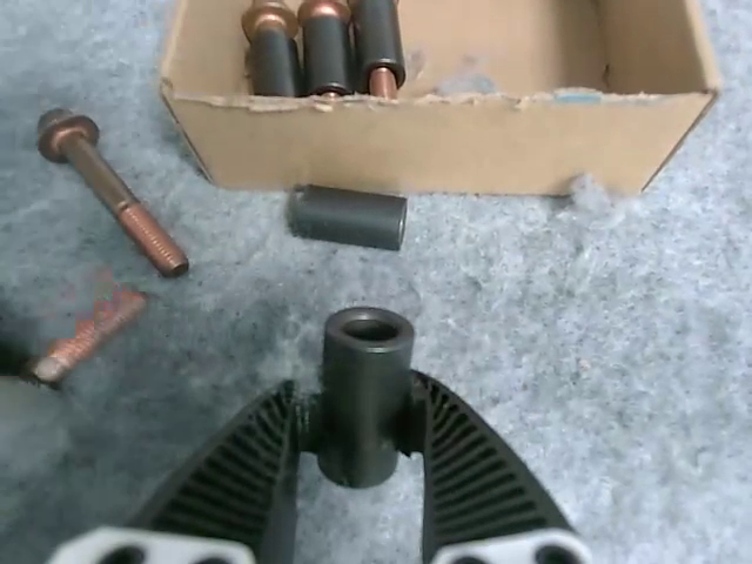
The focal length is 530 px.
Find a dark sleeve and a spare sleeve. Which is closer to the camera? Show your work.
Dark sleeve: pixel (367, 354), depth ~ 10.2 cm
Spare sleeve: pixel (349, 216), depth ~ 16.6 cm
Compare the depths: 10.2 < 16.6
Closer to the camera: dark sleeve
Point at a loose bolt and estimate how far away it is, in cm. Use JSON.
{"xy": [112, 194], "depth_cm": 17.6}
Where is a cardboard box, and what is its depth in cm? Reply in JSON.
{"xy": [447, 141], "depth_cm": 15.8}
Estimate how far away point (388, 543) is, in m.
0.139
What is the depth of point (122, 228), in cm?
17.5
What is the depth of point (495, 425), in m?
0.152
